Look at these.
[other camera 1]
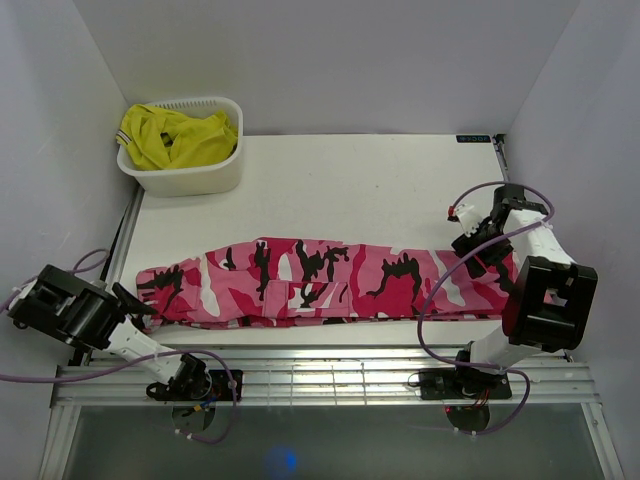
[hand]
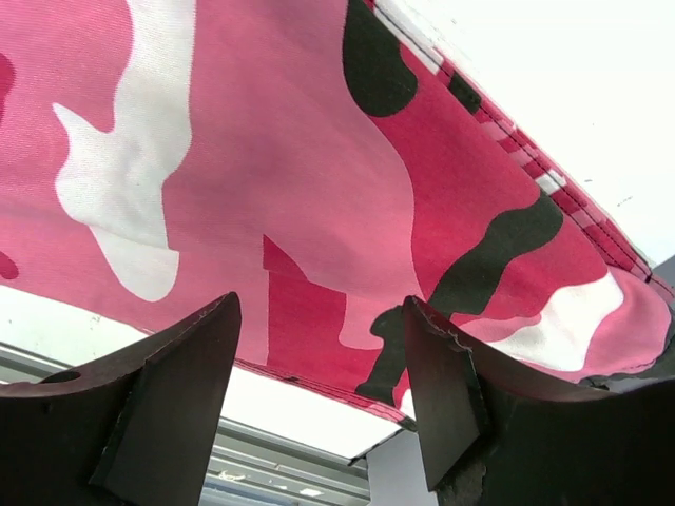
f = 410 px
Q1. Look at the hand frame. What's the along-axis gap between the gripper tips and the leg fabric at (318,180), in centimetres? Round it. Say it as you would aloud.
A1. Five centimetres

